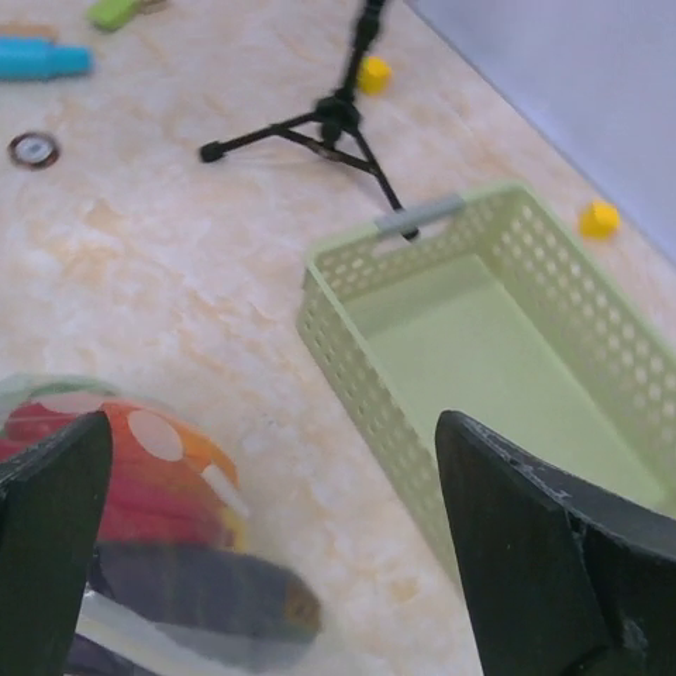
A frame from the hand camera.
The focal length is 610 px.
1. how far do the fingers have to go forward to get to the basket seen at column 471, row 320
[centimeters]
about 25.8 cm
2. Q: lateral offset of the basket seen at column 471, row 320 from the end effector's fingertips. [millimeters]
154 mm to the right
